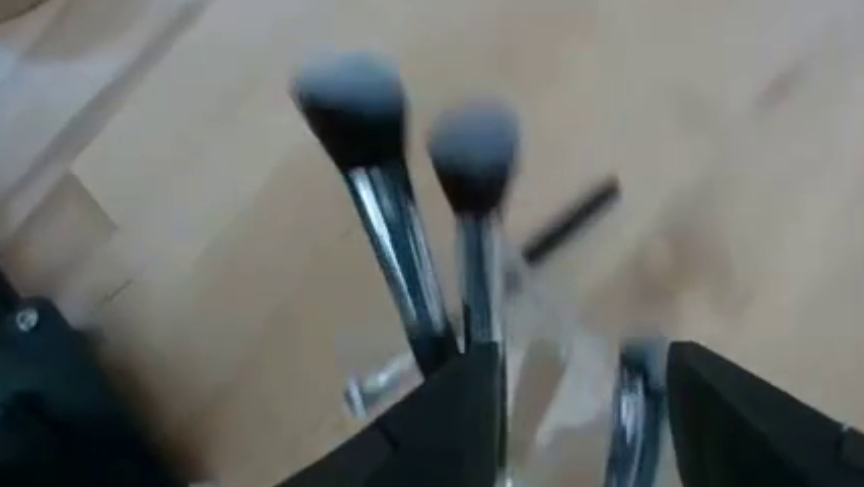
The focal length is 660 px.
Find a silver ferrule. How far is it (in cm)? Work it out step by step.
Position in the image: (378, 185)
Edges: (378, 258), (426, 242)
Size in the image = sqrt((426 - 378)^2 + (258 - 242)^2) = 51 px
Real size ≈ 1.2 cm
Distance from the camera = focal length * real size / size in the image = 660 * 1.2 / 51 = 15.5 cm
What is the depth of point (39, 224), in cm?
32.3
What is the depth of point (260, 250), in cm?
28.7
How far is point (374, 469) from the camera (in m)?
0.063
